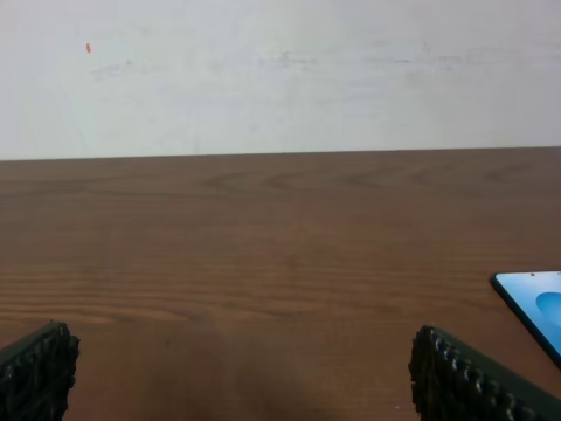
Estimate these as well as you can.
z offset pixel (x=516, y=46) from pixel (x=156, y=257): 0.207m
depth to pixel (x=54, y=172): 0.536m
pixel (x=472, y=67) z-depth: 0.590m
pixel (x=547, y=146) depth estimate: 0.663m
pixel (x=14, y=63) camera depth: 0.513m
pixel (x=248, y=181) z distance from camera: 0.530m
